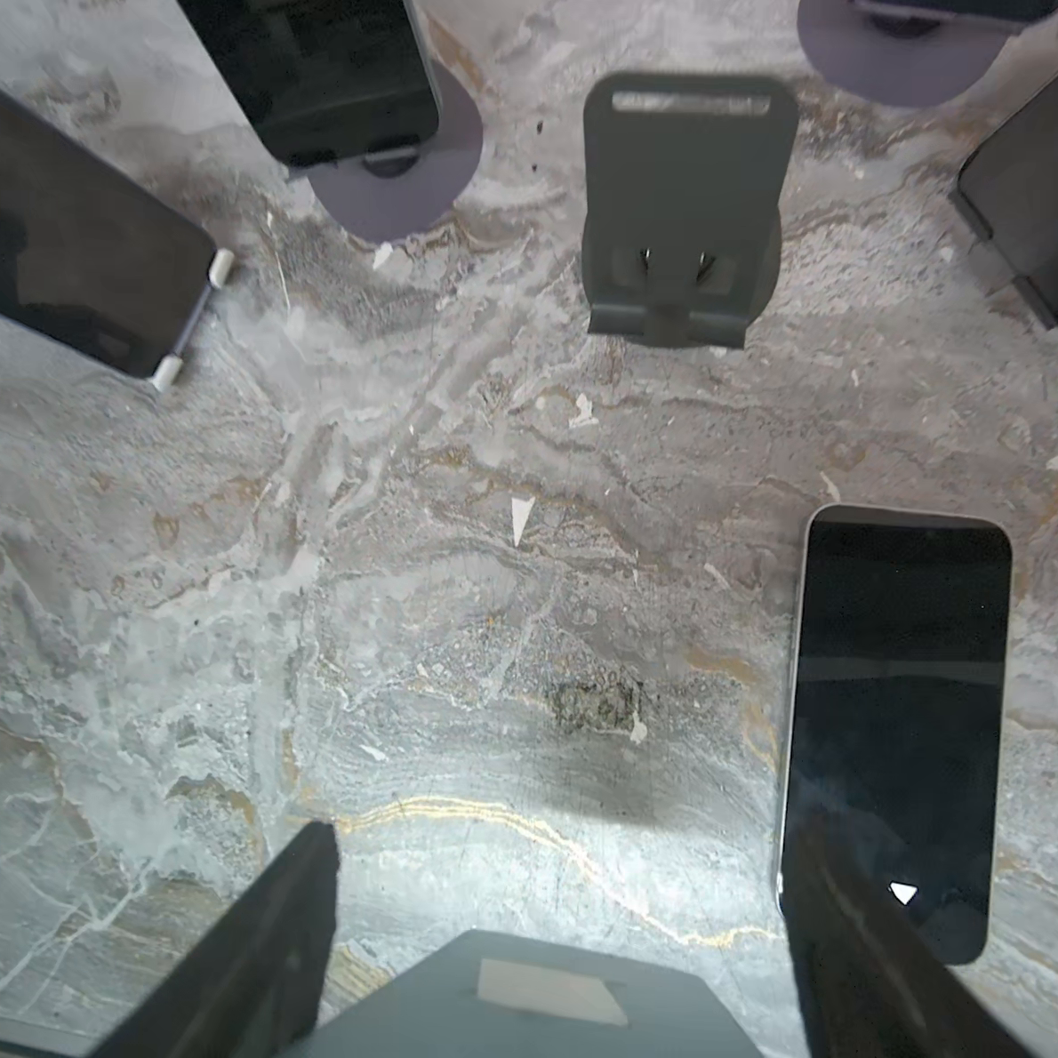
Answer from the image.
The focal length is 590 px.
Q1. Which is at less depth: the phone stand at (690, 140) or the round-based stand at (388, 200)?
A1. phone stand

